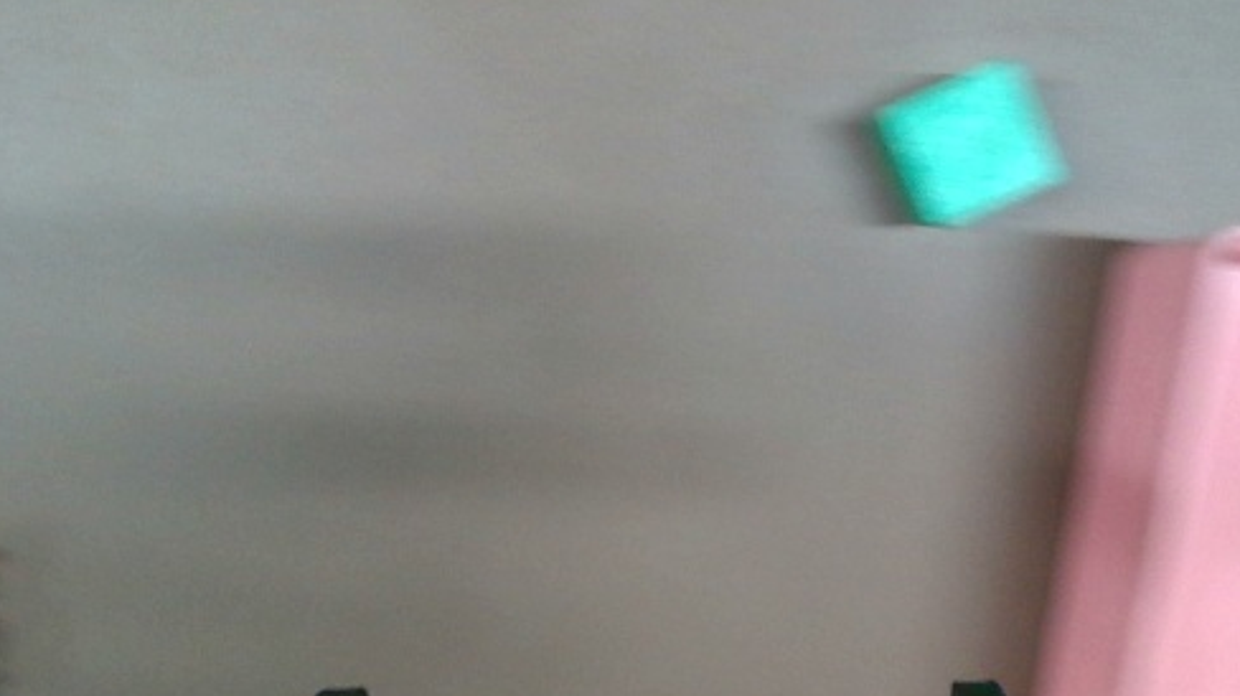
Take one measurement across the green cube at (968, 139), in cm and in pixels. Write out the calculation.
Actual size ≈ 5.1 cm
Edges: (944, 83), (997, 206)
Apparent size = √((997 - 944)² + (206 - 83)²) = 134 px
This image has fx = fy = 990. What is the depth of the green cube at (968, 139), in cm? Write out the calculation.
Depth = focal length · actual size / apparent size = 990 · 5.1 / 134 = 37.7 cm
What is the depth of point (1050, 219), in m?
0.426
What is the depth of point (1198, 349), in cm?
34.4
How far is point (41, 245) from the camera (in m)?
0.425
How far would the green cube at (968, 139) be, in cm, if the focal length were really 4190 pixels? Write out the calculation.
Depth = focal length · actual size / apparent size = 4190 · 5.1 / 134 = 159.5 cm
